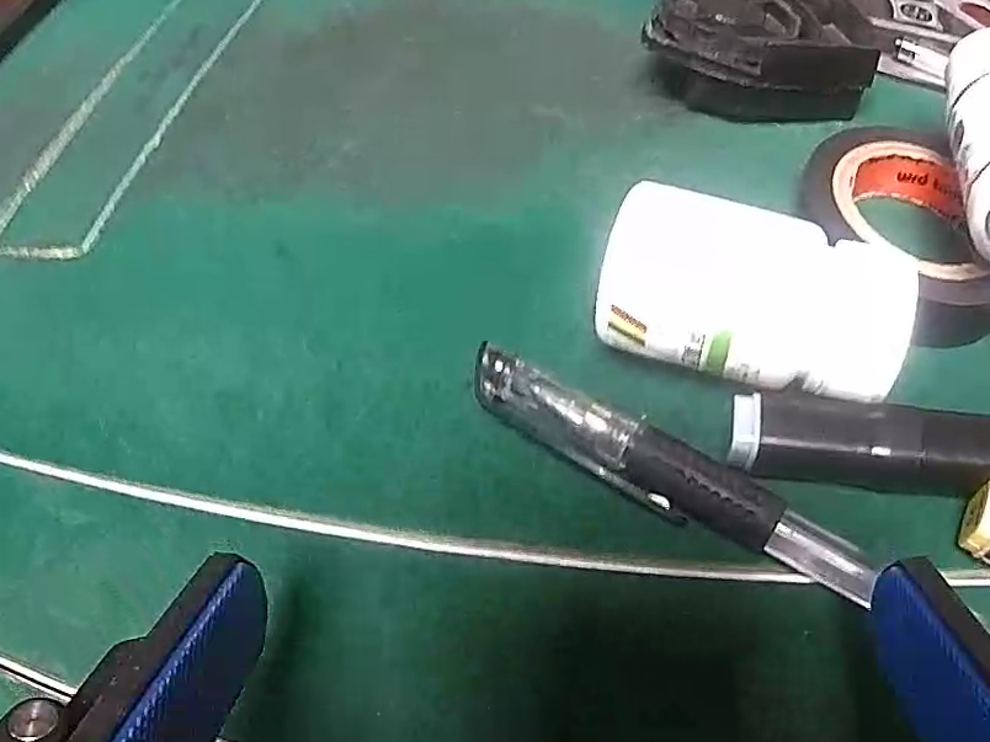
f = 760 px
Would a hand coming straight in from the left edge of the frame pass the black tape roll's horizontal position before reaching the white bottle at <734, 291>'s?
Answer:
no
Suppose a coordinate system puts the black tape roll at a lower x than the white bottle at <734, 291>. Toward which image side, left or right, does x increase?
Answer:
left
